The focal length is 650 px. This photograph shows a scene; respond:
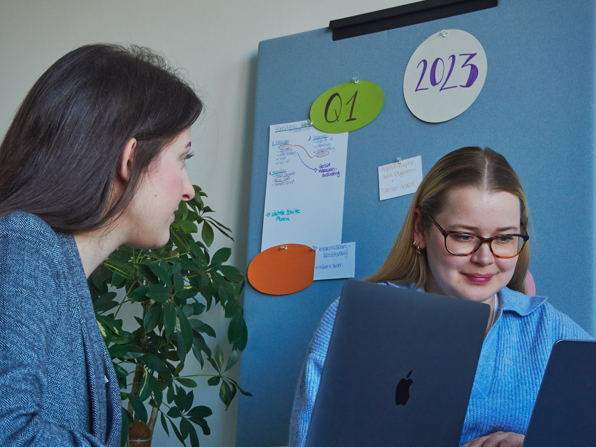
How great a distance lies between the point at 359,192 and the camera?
6.30 ft

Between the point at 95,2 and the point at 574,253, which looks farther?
the point at 95,2

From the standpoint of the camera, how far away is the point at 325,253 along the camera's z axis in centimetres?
194

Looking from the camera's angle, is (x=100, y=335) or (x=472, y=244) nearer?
(x=100, y=335)

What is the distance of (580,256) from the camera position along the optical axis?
61.9 inches

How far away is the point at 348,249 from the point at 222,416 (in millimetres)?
733

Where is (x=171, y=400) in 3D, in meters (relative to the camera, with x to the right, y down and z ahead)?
(-0.37, 0.51, 1.87)

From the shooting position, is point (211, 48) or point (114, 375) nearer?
point (114, 375)

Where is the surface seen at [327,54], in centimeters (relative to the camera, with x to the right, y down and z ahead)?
(9, -54, 204)

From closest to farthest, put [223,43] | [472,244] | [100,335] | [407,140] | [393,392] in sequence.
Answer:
[393,392] → [100,335] → [472,244] → [407,140] → [223,43]

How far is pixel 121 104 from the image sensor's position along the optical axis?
1.06m

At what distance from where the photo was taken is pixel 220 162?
230 centimetres

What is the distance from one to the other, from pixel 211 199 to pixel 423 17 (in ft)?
3.10

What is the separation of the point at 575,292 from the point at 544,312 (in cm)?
13

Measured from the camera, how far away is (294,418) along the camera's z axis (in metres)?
1.34

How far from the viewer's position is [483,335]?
869 millimetres

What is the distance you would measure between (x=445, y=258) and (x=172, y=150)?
0.71 metres

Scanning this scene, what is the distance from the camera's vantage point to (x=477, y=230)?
1484mm

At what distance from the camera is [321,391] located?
73 cm

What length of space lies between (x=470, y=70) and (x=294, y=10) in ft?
2.35

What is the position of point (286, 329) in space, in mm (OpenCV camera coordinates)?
(-34, 323, 1970)

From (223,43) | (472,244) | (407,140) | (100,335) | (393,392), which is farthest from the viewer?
(223,43)

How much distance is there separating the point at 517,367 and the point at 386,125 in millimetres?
798
